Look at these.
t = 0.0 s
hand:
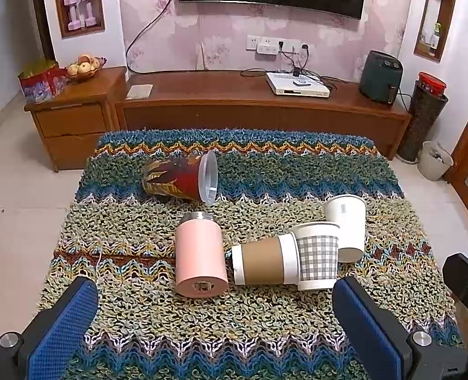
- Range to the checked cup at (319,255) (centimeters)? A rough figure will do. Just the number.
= 34
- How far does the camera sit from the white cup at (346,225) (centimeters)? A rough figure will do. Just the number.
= 38
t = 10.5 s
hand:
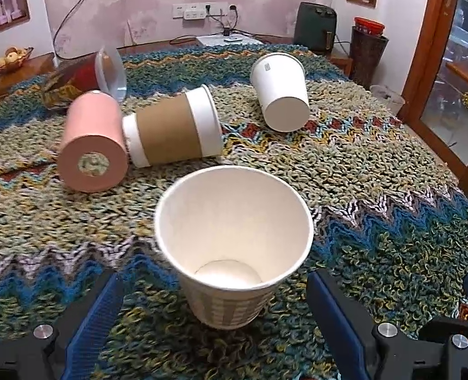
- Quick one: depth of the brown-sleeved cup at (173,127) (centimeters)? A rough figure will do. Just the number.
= 23
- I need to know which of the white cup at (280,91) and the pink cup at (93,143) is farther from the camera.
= white cup
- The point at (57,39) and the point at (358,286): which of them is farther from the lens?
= point at (57,39)
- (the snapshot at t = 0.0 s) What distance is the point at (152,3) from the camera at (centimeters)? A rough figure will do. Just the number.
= 129
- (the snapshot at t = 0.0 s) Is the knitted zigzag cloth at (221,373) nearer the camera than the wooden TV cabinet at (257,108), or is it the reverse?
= knitted zigzag cloth
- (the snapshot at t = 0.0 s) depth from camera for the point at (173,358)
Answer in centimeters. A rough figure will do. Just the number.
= 29
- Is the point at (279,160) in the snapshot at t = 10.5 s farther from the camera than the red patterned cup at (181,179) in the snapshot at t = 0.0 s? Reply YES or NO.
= NO
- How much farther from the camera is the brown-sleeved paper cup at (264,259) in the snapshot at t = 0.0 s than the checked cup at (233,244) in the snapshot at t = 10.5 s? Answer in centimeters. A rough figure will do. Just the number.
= 16
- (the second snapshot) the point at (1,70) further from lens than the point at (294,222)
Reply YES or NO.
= YES
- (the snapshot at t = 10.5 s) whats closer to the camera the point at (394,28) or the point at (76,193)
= point at (76,193)
